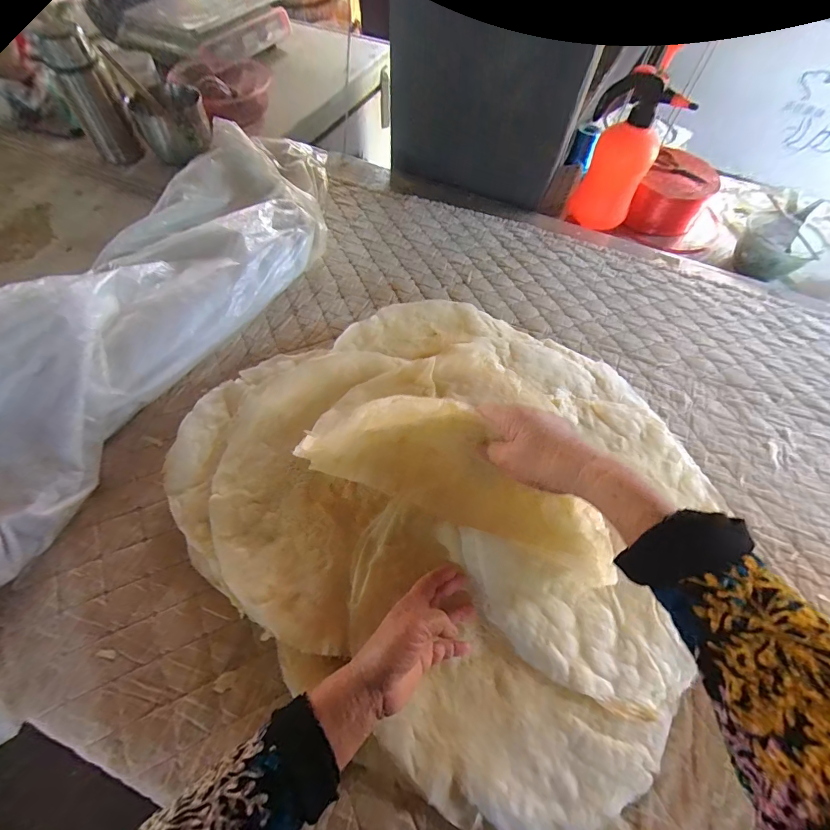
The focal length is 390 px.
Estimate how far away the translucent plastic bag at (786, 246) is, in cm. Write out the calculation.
Endpoints: (736, 243), (829, 243)
True size: about 20.7 cm
Size in pixels = 829 - 736 = 93 px
Distance = focal length * true size / size in pixels = 390 * 20.7 / 93 = 86.8 cm
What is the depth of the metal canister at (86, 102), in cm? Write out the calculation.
Endpoints: (46, 20), (136, 162)
True size: about 32.3 cm
Size in pixels = sqrt((136 - 46)^2 + (162 - 20)^2) = 168 px
Distance = focal length * true size / size in pixels = 390 * 32.3 / 168 = 75.0 cm
